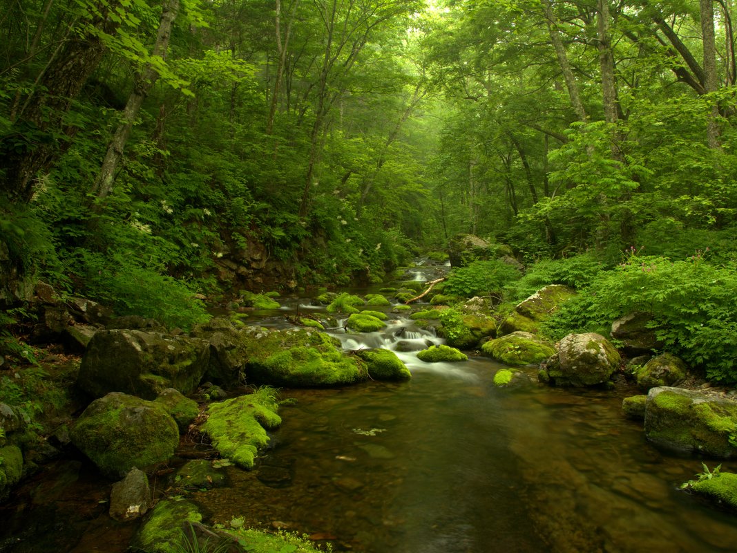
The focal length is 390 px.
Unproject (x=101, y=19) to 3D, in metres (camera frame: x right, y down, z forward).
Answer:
(-3.38, -3.26, 5.03)

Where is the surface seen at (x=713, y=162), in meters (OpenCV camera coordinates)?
(8.27, -2.74, 9.03)

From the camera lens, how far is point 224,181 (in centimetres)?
1343

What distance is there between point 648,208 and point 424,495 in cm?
940

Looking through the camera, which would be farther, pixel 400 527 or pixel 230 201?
pixel 230 201

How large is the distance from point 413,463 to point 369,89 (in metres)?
17.6

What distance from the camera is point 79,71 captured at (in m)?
4.68

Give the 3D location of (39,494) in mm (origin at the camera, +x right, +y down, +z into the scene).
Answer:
(-2814, 1864, 3407)

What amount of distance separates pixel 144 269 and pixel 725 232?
12.4 m

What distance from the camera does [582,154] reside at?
10.8 metres

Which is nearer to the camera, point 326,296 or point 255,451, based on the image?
point 255,451

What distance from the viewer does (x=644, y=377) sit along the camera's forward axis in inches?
250

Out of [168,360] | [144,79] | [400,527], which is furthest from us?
[144,79]

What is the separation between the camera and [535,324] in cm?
960

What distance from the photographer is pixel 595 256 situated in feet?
36.4

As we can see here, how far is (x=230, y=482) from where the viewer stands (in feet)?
12.5

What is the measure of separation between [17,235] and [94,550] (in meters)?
2.95

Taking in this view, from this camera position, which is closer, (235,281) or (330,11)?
(235,281)

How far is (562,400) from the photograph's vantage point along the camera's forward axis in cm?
646

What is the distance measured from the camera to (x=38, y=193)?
5.44 meters

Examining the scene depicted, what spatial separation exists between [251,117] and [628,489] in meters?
18.5

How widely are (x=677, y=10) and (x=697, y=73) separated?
2.39 m

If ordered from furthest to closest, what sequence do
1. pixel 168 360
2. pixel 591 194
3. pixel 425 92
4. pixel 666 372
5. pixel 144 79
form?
pixel 425 92, pixel 591 194, pixel 144 79, pixel 666 372, pixel 168 360
